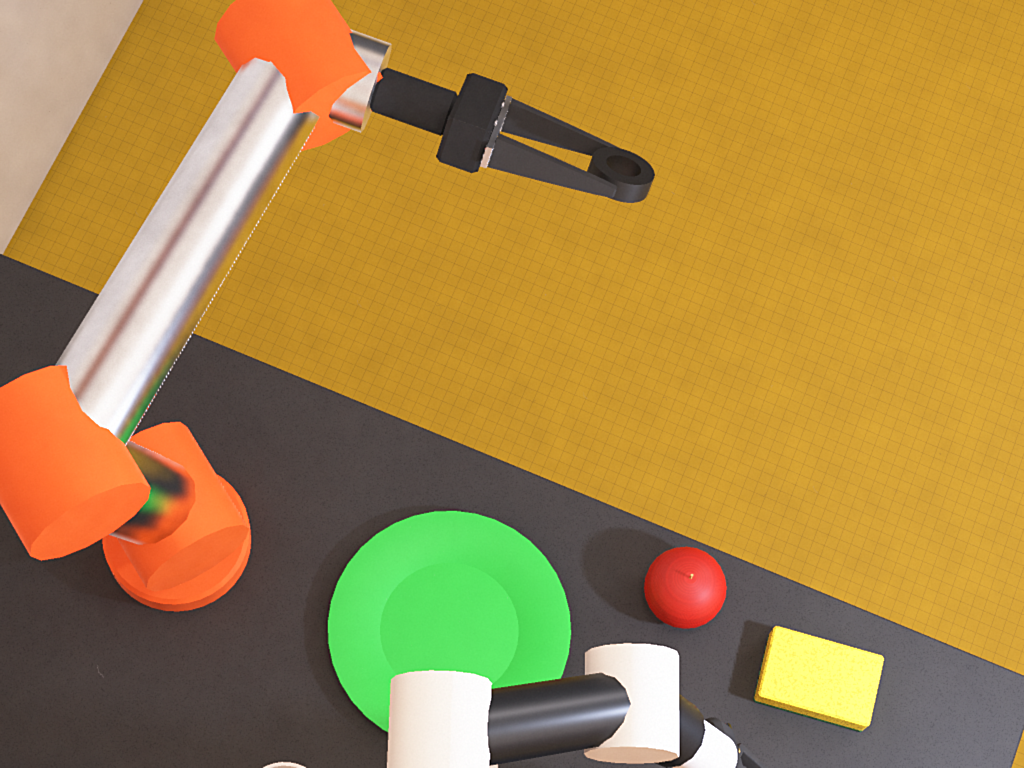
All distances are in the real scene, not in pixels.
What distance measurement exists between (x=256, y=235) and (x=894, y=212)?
0.93 meters

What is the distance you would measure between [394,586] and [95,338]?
1.527 feet

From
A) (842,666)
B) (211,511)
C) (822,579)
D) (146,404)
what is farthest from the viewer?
(822,579)

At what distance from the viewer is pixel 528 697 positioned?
153.4 cm

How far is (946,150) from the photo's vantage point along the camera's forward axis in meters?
3.08

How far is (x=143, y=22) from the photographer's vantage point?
3.07m

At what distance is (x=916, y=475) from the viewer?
289.8 centimetres

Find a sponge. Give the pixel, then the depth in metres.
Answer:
(818, 679), 1.944 metres

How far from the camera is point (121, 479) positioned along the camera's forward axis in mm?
1589

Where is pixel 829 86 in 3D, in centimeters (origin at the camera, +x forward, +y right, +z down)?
(310.2, 47.4, -44.4)

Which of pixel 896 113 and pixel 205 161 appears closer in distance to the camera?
pixel 205 161

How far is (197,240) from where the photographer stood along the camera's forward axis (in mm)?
1680

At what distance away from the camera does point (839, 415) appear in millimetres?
2922

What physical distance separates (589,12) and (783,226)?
0.44 metres

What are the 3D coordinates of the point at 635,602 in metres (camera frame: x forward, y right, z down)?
(1.993, 0.118, 0.210)

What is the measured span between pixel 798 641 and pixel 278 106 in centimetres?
69.9

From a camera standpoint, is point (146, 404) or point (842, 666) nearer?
point (146, 404)

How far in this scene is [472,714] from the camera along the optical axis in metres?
1.49
